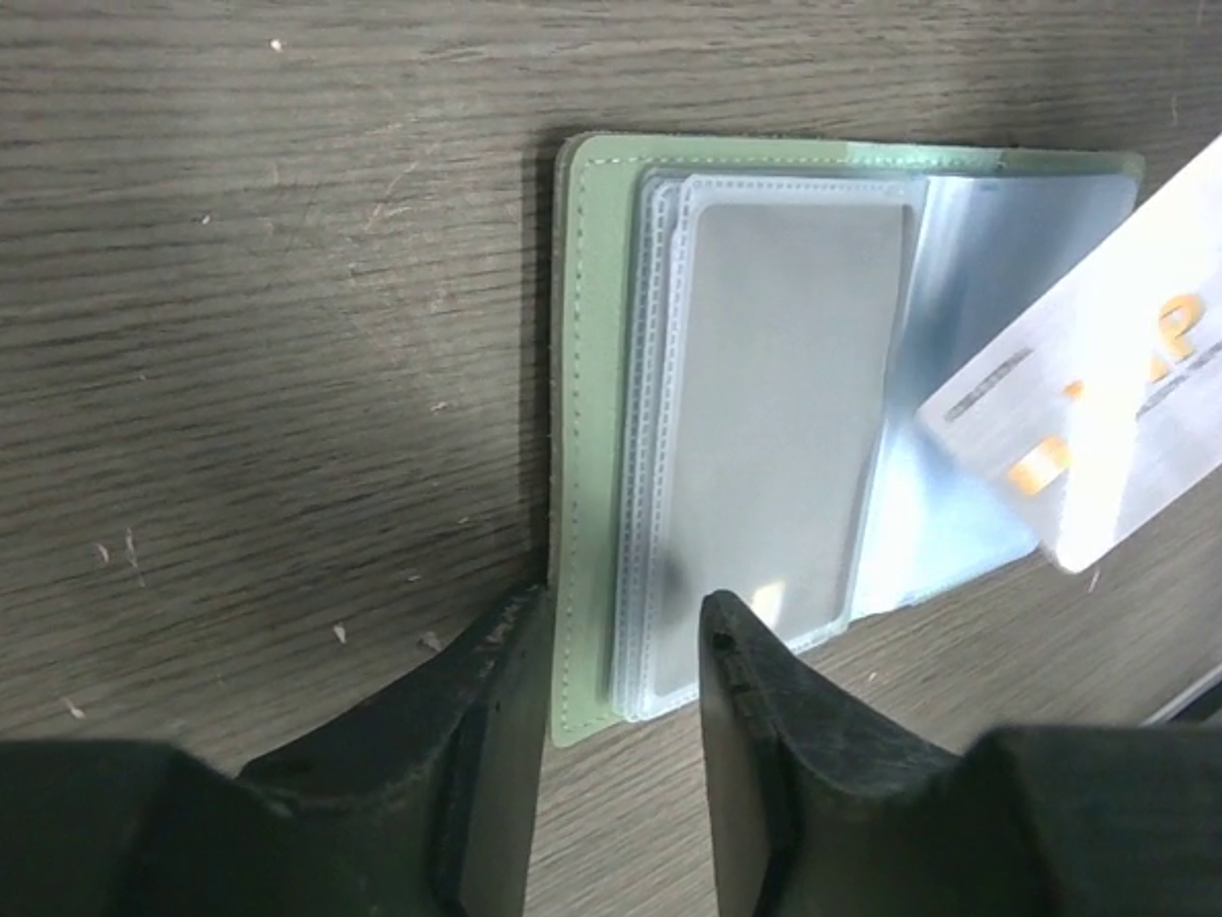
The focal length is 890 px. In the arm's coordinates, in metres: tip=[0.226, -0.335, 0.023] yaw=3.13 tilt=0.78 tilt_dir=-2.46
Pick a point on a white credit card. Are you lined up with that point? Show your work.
White credit card: at (1216, 312)
Where the gripper would land if lowered straight down: (598, 589)
Error right in the image: about 0.106 m
Error up in the image: about 0.042 m
Image right, in the arm's axes = (cos(yaw), sin(yaw)) = (cos(3.13), sin(3.13)) = (-1.000, 0.012)
Image up, in the arm's axes = (-sin(yaw), cos(yaw)) = (-0.012, -1.000)
Move = error right * image right + error up * image up = 0.106 * (-1.000, 0.012) + 0.042 * (-0.012, -1.000) = (-0.107, -0.041) m
New position = tip + move = (0.226, -0.335) + (-0.107, -0.041) = (0.119, -0.376) m
Distance to move = sqrt((-0.107)^2 + (-0.041)^2) = 0.115 m
Lined up (within 0.02 m)? 0.115 >= 0.02, so no
